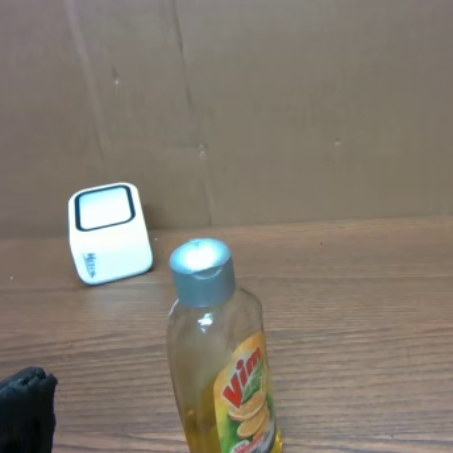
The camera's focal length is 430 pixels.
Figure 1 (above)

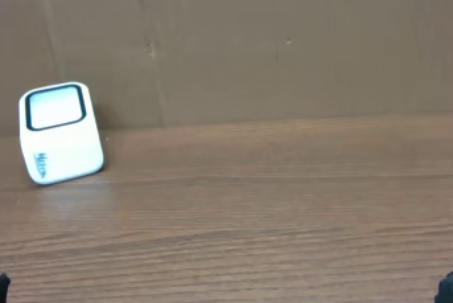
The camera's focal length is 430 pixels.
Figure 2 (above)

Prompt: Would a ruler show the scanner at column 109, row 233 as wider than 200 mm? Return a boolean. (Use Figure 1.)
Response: False

